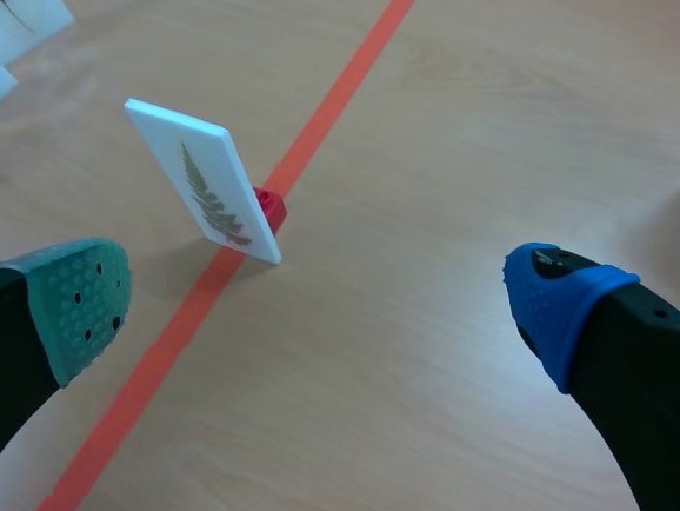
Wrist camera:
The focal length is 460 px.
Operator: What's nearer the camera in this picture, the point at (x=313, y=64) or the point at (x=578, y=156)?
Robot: Looks like the point at (x=578, y=156).
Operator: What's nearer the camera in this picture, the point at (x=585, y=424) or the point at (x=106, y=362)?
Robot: Looks like the point at (x=585, y=424).
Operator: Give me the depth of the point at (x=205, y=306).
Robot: Maybe 30.0 cm.
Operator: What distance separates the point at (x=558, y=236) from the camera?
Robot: That's 28.2 cm.
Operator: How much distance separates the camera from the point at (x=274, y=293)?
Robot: Roughly 29.6 cm.
